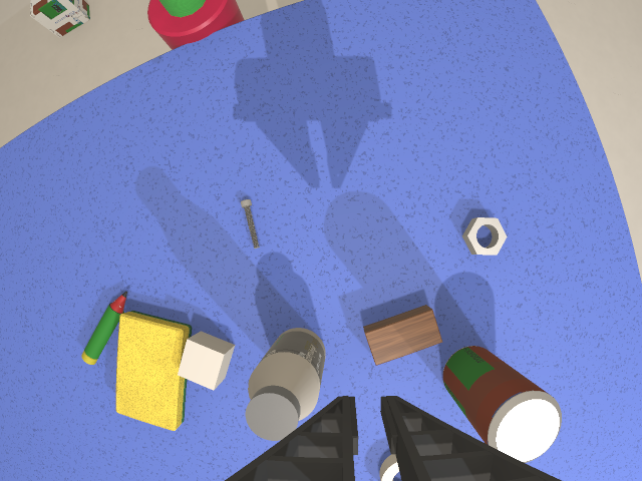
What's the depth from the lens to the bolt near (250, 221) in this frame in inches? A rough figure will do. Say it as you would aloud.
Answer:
Fourteen inches
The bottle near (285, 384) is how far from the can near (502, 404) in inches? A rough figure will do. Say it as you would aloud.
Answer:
Five inches
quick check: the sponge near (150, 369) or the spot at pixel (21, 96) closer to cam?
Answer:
The sponge near (150, 369)
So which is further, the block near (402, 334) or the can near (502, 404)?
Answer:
The block
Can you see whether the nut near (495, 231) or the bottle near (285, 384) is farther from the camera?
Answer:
The nut
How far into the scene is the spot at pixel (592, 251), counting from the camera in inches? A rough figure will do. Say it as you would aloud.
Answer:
Thirteen inches
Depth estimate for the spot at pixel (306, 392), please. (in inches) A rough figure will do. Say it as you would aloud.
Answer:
Nine inches
